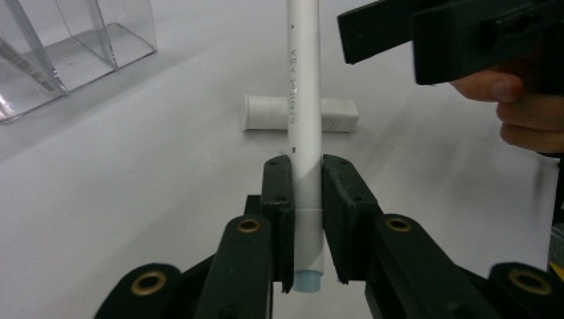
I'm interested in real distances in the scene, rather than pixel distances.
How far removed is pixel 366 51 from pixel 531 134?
10.3 centimetres

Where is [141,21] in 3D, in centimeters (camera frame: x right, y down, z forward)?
(-10.9, -10.7, 22.2)

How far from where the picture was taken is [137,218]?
0.541 ft

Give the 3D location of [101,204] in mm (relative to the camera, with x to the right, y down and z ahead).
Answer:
(-104, 26, 166)

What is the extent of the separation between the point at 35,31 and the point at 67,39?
0.018m

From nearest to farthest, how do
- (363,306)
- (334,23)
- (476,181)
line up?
(363,306) < (476,181) < (334,23)

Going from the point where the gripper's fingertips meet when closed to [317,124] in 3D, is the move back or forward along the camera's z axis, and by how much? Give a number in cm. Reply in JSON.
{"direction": "back", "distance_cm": 2.4}

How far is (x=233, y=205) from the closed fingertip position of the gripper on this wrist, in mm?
81

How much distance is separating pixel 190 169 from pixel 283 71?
0.444ft

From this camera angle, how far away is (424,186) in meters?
0.220

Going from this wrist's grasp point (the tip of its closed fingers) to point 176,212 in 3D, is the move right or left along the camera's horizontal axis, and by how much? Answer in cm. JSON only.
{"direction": "left", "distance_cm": 7.3}

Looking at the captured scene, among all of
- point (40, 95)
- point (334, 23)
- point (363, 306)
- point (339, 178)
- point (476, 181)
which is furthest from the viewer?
point (334, 23)

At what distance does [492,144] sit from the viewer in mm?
265

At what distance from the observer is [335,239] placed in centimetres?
7.8

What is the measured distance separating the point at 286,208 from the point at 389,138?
19.8 centimetres

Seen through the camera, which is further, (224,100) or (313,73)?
(224,100)

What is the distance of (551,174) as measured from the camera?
10.04 inches

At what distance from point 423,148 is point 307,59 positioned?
19.1 centimetres

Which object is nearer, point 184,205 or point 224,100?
point 184,205

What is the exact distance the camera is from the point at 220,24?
298mm

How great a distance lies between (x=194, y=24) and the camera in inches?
11.40

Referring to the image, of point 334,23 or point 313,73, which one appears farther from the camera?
point 334,23

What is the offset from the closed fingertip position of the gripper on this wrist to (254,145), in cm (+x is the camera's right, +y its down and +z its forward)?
(-3.0, -1.8, 9.9)

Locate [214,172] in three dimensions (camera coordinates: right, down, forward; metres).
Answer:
(-0.045, 0.008, 0.192)

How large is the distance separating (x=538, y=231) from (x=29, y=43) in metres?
0.363

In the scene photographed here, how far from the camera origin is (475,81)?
147mm

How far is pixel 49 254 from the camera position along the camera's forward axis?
0.146 meters
